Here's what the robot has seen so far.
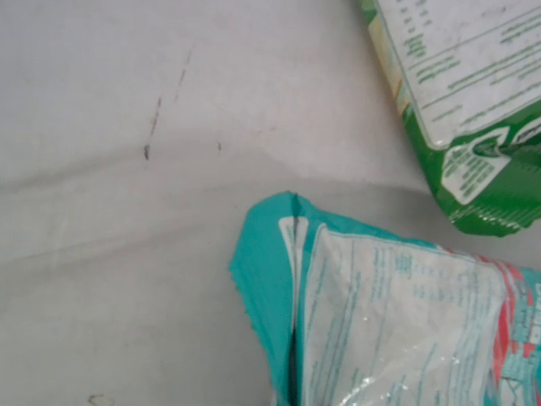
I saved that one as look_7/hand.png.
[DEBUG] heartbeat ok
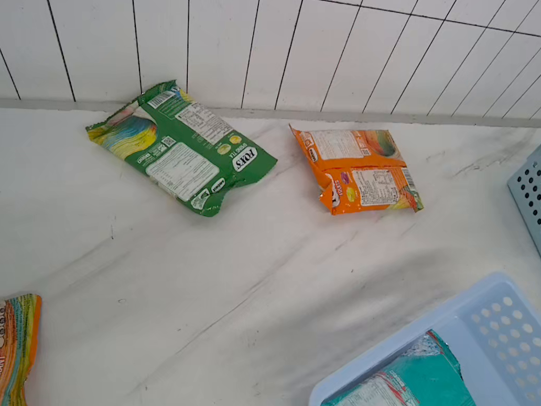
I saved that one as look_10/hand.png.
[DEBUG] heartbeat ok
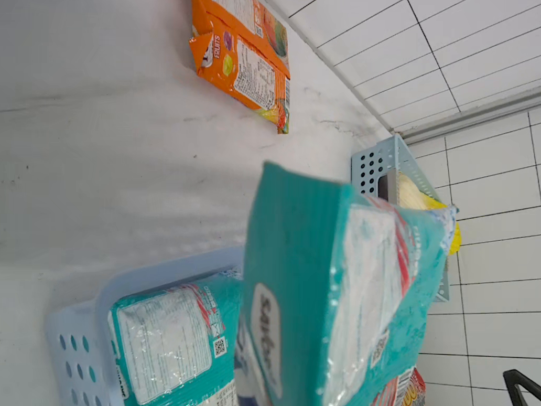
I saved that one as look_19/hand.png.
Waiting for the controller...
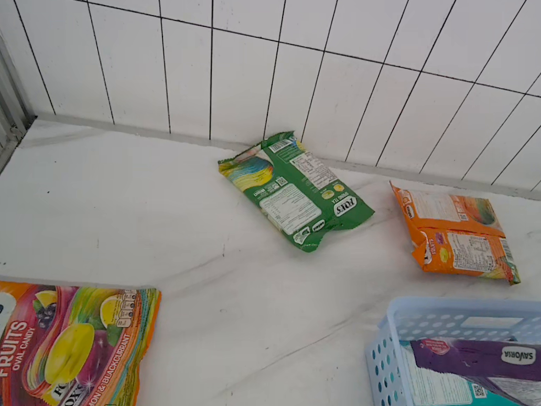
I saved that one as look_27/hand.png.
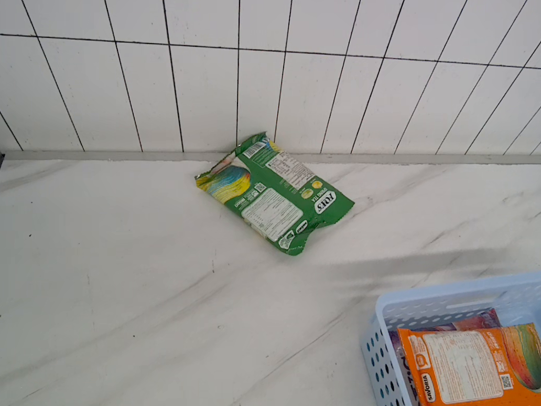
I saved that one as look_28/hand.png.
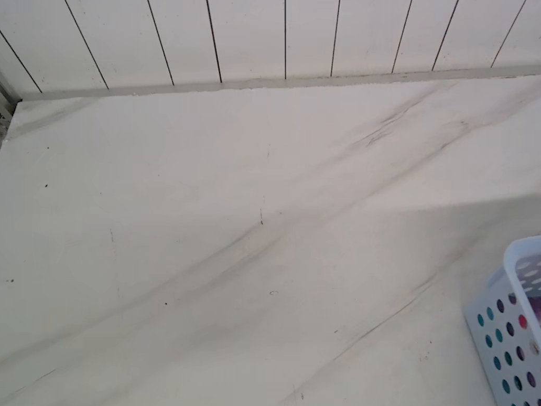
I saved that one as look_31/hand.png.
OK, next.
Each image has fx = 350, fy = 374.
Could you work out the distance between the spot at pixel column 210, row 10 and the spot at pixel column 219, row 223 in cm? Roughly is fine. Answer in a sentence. My estimate is 21 centimeters.
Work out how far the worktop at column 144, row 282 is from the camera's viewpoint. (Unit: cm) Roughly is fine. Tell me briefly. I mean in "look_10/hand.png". Approximately 34 centimeters.
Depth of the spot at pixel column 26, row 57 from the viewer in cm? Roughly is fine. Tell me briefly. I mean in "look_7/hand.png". 9 centimeters from the camera.
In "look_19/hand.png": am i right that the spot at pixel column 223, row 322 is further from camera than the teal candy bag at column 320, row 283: yes
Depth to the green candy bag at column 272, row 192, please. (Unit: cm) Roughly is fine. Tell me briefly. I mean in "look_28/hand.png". Somewhere near 47 centimeters.
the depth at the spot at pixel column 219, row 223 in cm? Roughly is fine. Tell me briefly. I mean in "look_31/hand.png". Close to 32 centimeters.
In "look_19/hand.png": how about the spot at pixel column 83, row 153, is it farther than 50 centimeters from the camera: no
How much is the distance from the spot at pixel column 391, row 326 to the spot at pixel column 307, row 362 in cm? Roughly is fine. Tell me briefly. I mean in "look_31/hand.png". About 7 centimeters apart.
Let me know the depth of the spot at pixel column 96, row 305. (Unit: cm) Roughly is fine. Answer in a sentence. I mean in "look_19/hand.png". It's roughly 17 centimeters from the lens.
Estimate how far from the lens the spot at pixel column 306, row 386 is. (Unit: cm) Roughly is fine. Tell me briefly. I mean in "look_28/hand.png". 34 centimeters.
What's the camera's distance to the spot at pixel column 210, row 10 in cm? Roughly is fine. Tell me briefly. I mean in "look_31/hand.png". About 38 centimeters.
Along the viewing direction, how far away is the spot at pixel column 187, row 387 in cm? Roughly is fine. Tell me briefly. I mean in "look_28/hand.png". 33 centimeters or so.
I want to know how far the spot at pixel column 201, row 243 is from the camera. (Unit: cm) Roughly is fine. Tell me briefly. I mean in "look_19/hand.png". 32 centimeters or so.
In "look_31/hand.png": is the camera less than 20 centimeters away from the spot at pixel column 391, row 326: no
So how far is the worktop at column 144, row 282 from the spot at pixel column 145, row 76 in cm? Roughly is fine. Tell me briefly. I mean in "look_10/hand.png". Roughly 25 centimeters.
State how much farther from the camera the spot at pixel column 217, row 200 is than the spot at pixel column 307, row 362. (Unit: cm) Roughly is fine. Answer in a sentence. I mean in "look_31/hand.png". It's 8 centimeters deeper.
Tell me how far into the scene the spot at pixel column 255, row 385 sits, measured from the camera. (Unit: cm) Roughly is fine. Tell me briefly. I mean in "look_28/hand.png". Around 34 centimeters.
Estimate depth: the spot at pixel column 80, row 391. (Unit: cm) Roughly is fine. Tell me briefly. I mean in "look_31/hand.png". Somewhere near 25 centimeters.
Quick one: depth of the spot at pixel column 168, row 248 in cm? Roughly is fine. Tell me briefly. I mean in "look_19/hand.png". 29 centimeters or so.
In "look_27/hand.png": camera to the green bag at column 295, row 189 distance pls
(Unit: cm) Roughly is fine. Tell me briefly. 46 centimeters, roughly.
